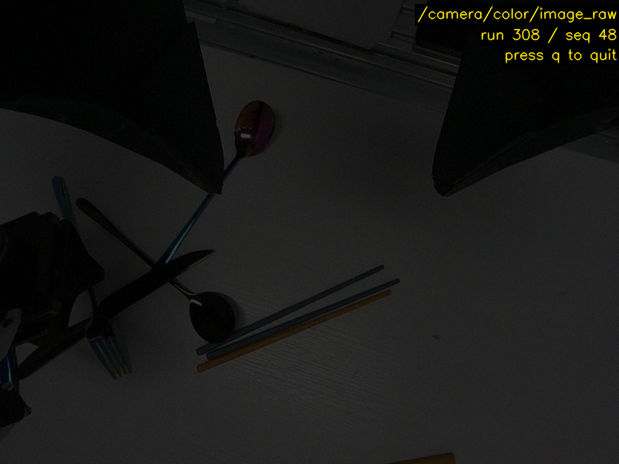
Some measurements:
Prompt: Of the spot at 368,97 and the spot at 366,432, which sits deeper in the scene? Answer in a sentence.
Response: Between the spot at 368,97 and the spot at 366,432, the object deeper in the scene is the spot at 368,97.

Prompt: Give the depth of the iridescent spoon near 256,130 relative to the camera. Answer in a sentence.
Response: Seen from the camera, the iridescent spoon near 256,130 lies at a depth of 0.35 metres.

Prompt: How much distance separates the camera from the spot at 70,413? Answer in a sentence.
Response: As far as I can tell, the spot at 70,413 is 0.35 metres from the camera.

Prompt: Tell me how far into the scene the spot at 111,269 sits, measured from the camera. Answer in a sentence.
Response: From the viewpoint of this photo, the spot at 111,269 is 0.37 metres away.

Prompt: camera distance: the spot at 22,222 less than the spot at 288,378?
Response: Yes.

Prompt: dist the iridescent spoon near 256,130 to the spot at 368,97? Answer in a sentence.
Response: From the iridescent spoon near 256,130 to the spot at 368,97 it is 0.12 metres.

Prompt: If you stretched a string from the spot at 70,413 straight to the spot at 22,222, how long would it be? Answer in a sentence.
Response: The vector from the spot at 70,413 to the spot at 22,222 has a length of 0.19 metres.

